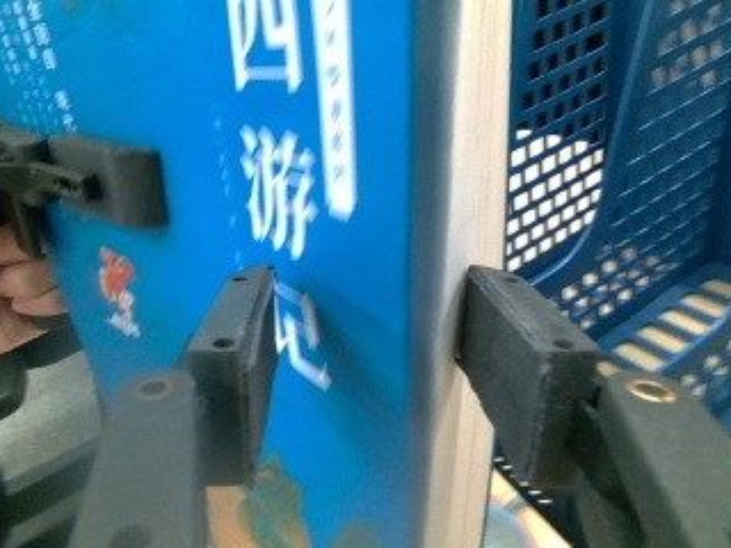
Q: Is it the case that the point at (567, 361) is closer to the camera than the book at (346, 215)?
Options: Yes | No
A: Yes
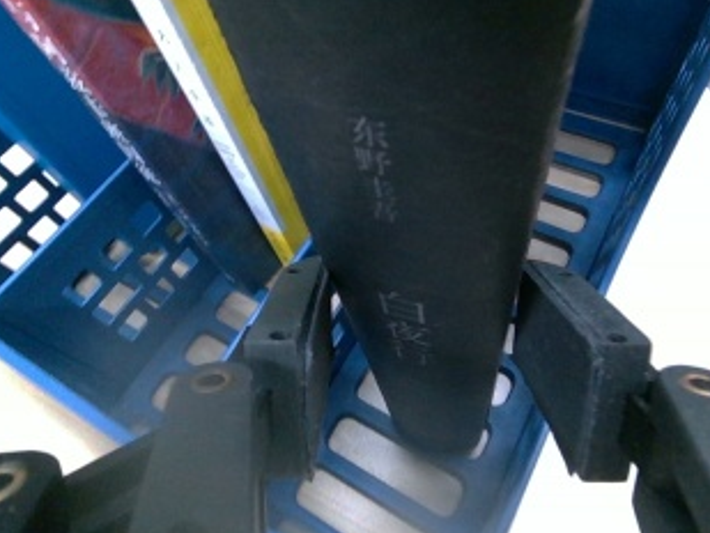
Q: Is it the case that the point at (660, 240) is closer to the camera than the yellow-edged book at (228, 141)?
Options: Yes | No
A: No
